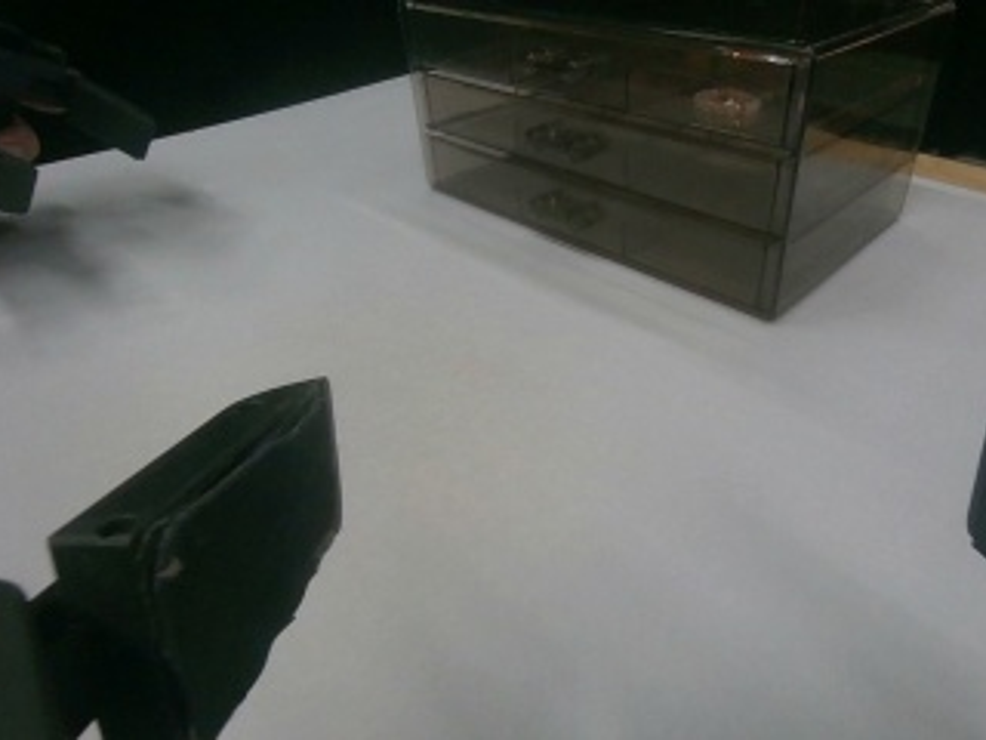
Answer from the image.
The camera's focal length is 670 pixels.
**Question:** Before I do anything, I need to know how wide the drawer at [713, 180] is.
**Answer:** The drawer at [713, 180]: about 2.6 cm.

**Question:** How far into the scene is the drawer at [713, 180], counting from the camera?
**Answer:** About 26.4 cm from the camera.

